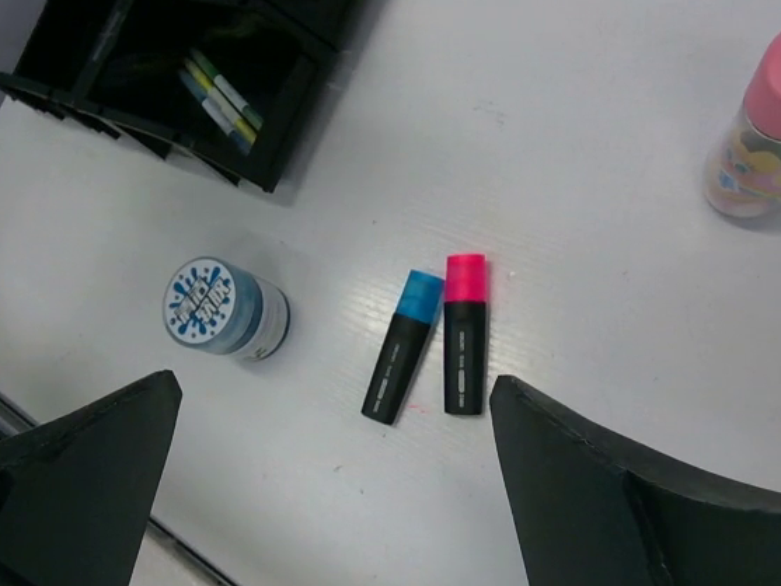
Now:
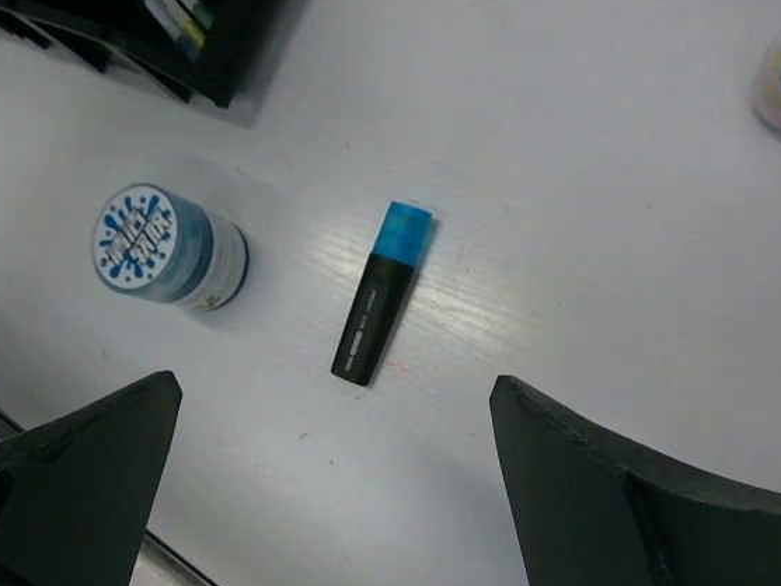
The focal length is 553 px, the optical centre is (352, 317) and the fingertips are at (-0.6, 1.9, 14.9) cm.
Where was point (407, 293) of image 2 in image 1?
[425, 347]
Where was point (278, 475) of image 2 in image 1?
[314, 503]
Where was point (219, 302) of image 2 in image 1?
[265, 353]
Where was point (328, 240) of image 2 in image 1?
[358, 301]
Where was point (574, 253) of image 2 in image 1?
[564, 313]
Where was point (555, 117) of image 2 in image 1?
[546, 200]
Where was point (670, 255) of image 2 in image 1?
[644, 316]
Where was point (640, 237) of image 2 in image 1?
[618, 301]
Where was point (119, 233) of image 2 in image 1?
[186, 297]
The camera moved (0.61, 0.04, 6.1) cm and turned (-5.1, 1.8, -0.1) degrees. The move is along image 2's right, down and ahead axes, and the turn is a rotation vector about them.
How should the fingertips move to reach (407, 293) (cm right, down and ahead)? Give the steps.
Match in image 1: (425, 347)
Lens distortion: small
With the camera's turn undone = (425, 347) rotated by (5.1, -1.8, 0.1) degrees = (407, 298)
Disparity in y = 298 - 293 = 5 px, too small to triangulate
Depth by eye ~ 31.6 cm
Right of the camera = (x - centre x) * depth / focal length = (407 - 352) * 31.6 / 553 = 3.1 cm
Down from the camera = (y - centre y) * depth / focal length = (293 - 317) * 31.6 / 553 = -1.4 cm
From the fingertips = (right, down, depth) - fingertips = (3.1, -1.4, 31.6) - (-0.6, 1.9, 14.9) = (3.7, -3.3, 16.7) cm
Would closing now pinch that exact spot? no
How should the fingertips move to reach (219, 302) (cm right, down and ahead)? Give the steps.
Match in image 1: (265, 353)
Lens distortion: small
With the camera's turn undone = (265, 353) rotated by (5.1, -1.8, 0.1) degrees = (247, 304)
Disparity in x = 247 - 219 = 28 px
Pixels from centre = 247 - 352 = -105 px
Depth = (focal length * move right - pixels from centre * move ahead) / disparity = (553 * 0.61 - (-105) * 6.1) / 28 = (337.33 - (-640.5)) / 28 = 977.83 / 28 = 34.9 cm
Right of the camera = (x - centre x) * depth / focal length = (219 - 352) * 34.9 / 553 = -8.4 cm
Down from the camera = (y - centre y) * depth / focal length = (302 - 317) * 34.9 / 553 = -0.9 cm
From the fingertips = (right, down, depth) - fingertips = (-8.4, -0.9, 34.9) - (-0.6, 1.9, 14.9) = (-7.8, -2.8, 20.0) cm
Would closing now pinch that exact spot? no
